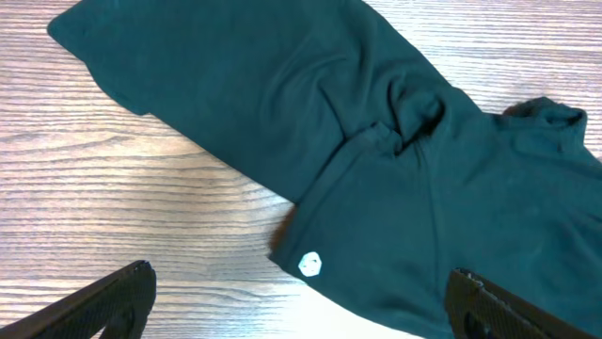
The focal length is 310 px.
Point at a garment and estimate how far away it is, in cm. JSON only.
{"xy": [435, 186], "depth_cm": 27.5}
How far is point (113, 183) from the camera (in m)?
0.256
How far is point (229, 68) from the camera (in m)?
0.260
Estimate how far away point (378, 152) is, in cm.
27.1
